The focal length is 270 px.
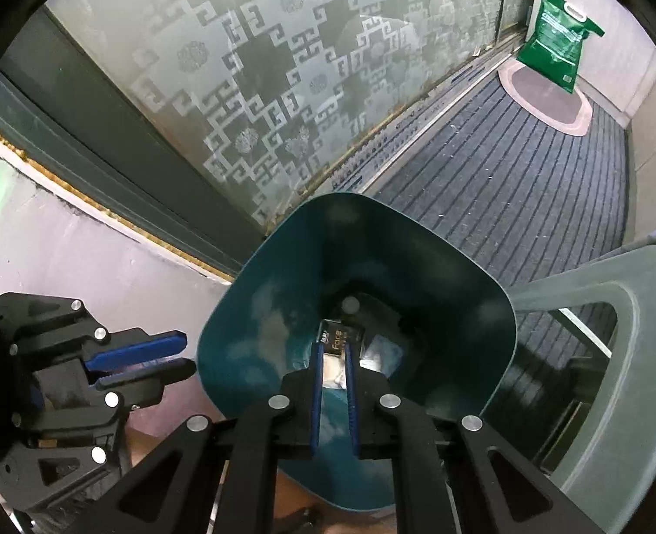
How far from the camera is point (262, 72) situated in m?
0.204

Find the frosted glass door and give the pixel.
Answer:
(256, 100)

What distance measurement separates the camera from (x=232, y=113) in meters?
0.216

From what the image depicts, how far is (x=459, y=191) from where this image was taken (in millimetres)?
504

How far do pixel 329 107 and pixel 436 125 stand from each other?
375 mm

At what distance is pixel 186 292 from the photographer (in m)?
0.268

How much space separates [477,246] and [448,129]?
1.045 ft

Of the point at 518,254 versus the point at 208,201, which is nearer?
the point at 208,201

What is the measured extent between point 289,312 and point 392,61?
1.331ft

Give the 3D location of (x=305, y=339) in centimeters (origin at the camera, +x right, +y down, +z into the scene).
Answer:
(-3.9, 12.5, 44.7)

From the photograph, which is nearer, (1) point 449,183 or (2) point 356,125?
(2) point 356,125

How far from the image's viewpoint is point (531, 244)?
44.1 cm

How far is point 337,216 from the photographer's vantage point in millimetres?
253

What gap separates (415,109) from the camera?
1.464ft

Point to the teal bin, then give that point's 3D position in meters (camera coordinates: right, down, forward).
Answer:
[265,318], at (-0.071, 0.057, 0.293)

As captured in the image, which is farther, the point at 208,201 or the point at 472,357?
the point at 208,201

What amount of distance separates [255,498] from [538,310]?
268 mm

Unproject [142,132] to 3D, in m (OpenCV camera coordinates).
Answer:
(-0.147, -0.109, 0.154)

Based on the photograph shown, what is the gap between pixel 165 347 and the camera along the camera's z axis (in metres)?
0.116
